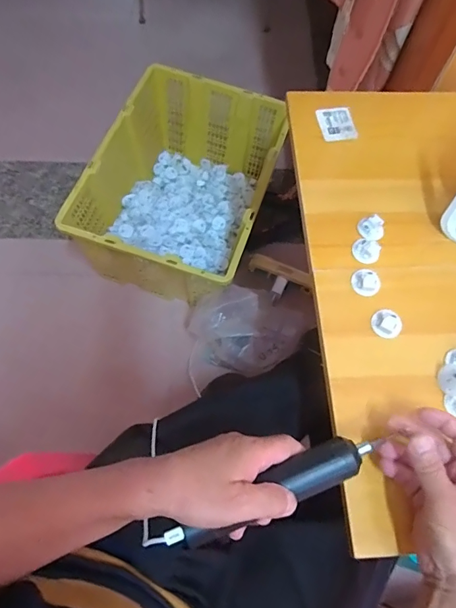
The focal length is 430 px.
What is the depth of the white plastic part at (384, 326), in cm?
48.5
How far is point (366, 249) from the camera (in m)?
0.52
